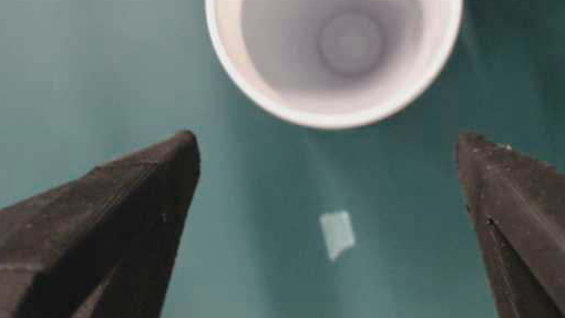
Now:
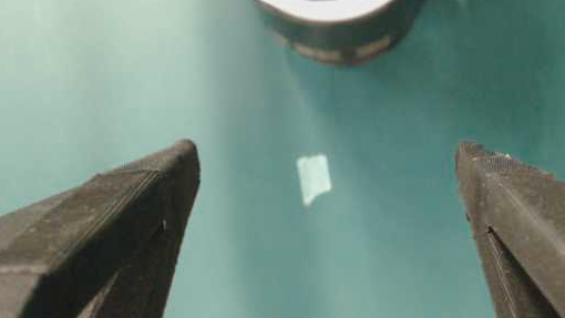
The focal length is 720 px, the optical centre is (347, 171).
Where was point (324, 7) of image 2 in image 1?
moved
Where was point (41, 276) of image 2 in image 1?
on the gripper
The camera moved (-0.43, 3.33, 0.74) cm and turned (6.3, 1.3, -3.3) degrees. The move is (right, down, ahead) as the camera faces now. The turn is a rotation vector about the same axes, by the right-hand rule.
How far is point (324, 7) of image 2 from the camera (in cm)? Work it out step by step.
In image 1: it moved, so can't triangulate
Depth by eye ≈ 20.7 cm
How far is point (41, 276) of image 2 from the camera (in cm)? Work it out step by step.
In image 1: it moves with the camera, so can't triangulate
Depth by eye ≈ 8.3 cm
